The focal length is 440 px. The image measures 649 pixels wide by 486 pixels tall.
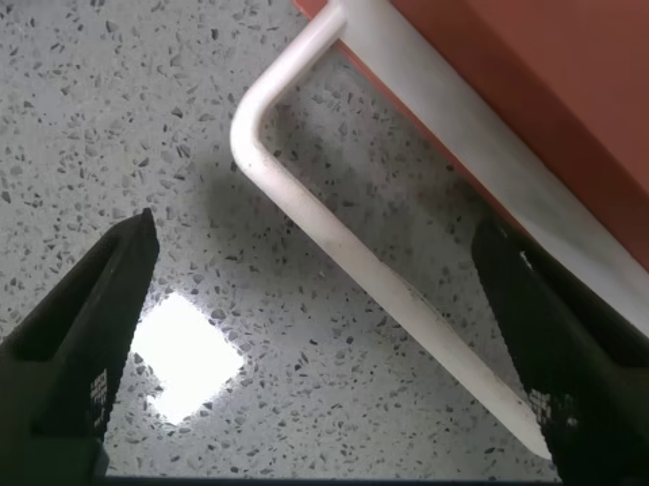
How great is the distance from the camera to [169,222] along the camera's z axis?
16.1cm

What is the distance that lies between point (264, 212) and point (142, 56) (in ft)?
0.24

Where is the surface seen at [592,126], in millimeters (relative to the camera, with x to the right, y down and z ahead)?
(53, -23, 92)

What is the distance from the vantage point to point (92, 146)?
15.5cm

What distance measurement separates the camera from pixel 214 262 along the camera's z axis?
165mm

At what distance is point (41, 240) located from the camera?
0.16m

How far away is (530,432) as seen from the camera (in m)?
0.14

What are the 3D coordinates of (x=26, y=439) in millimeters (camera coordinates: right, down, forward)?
(-43, 28, 58)

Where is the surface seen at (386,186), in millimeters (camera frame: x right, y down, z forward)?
(23, -21, 168)

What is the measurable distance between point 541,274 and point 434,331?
41 millimetres

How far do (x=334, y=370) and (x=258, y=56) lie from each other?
4.83 inches

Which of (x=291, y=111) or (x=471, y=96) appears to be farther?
(x=291, y=111)

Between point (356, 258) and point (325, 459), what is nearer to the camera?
point (356, 258)

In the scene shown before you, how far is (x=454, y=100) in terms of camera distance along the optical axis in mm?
116

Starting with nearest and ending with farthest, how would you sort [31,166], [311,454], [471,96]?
[471,96], [31,166], [311,454]

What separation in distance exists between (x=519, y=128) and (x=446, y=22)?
0.03m

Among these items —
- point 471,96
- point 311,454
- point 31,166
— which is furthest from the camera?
point 311,454

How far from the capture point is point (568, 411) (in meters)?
0.08

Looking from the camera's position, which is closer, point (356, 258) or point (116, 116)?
point (356, 258)

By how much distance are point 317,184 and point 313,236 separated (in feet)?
0.15

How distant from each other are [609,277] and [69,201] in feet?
0.58

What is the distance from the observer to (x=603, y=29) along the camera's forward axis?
0.296 ft

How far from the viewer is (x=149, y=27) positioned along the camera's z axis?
0.15 metres
